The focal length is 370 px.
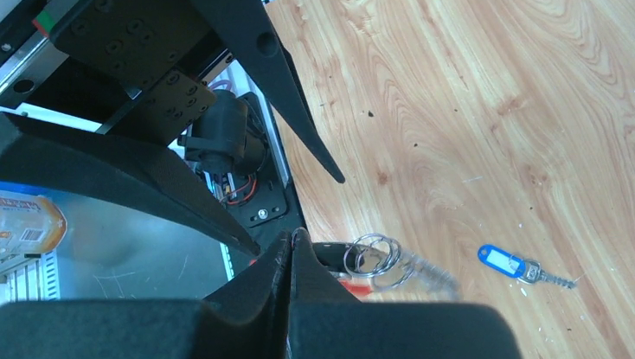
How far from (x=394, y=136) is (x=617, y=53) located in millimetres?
252

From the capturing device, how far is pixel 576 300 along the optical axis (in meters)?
0.377

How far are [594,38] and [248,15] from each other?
460 millimetres

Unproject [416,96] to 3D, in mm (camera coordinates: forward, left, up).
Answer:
(483, -127, 106)

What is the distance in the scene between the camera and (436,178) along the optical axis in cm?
45.1

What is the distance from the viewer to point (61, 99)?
0.141 m

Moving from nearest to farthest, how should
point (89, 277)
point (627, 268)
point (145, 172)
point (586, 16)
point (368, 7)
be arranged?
point (145, 172), point (627, 268), point (586, 16), point (368, 7), point (89, 277)

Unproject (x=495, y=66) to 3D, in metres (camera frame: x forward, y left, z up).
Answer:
(0.456, -0.215, 0.137)

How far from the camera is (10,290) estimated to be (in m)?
0.668

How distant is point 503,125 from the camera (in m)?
0.438

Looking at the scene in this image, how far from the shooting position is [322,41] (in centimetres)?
55.1

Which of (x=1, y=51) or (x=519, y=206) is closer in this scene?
(x=1, y=51)

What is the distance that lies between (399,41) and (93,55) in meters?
0.453

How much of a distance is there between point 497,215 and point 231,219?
1.106 feet

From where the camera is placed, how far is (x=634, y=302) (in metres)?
0.361

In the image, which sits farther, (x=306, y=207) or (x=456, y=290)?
(x=306, y=207)

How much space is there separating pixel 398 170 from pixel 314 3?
0.973 feet

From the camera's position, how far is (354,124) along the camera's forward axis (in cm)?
50.4

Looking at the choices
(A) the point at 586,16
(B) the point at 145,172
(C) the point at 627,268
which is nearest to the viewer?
(B) the point at 145,172

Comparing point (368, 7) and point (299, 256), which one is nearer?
point (299, 256)

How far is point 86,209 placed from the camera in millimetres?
645

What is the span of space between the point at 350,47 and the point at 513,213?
1.001ft

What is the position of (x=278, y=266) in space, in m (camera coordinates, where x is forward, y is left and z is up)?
(0.100, 0.011, -0.024)
